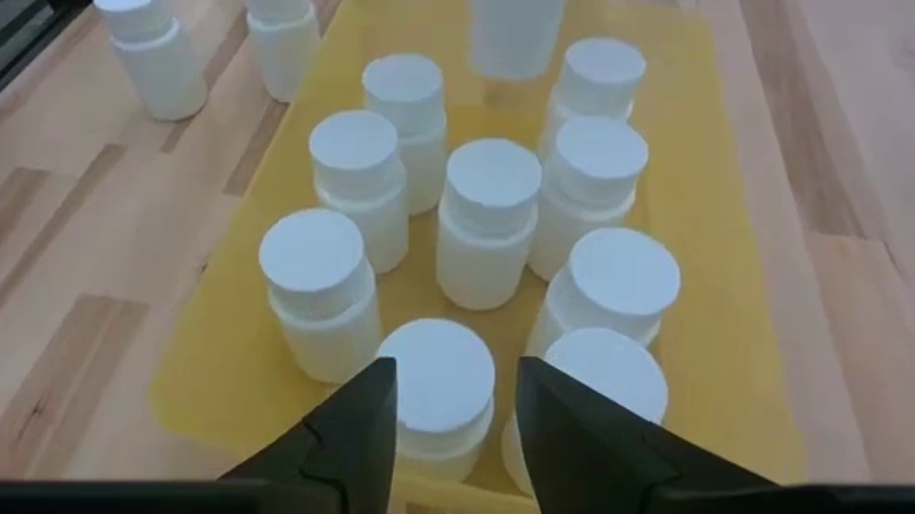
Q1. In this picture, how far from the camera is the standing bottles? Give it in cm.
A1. 19.1 cm

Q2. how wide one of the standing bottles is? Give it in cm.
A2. 3.8 cm

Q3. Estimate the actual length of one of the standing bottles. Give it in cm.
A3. 7.4 cm

